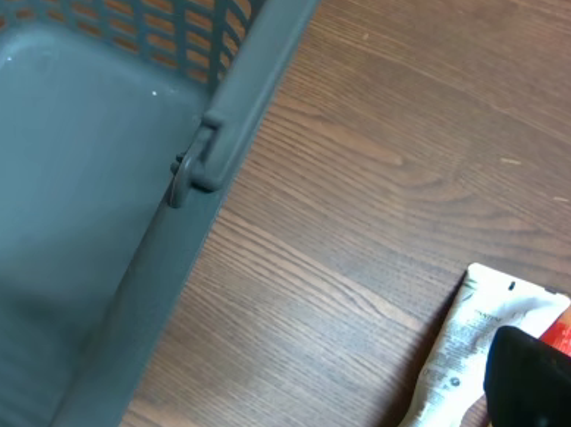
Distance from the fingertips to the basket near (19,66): 40.2 centimetres.
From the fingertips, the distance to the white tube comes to 34.7 centimetres.
